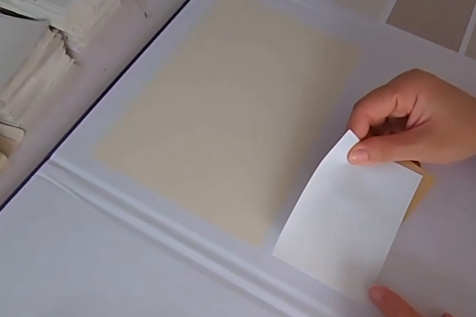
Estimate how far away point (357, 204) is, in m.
0.25
